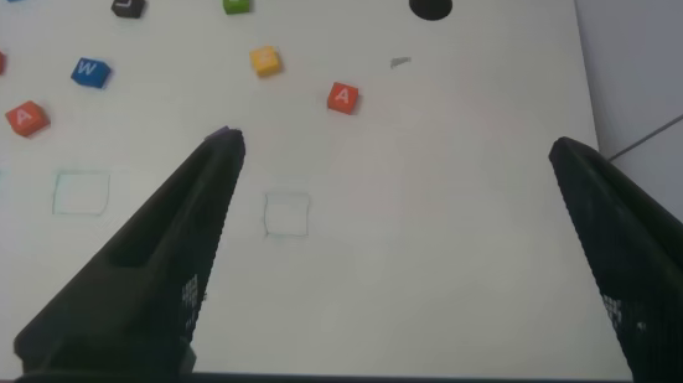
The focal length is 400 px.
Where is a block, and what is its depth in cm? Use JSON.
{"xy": [27, 118], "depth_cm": 45.1}
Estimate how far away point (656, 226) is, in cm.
9.0
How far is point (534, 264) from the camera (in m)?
0.432
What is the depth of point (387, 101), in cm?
49.2
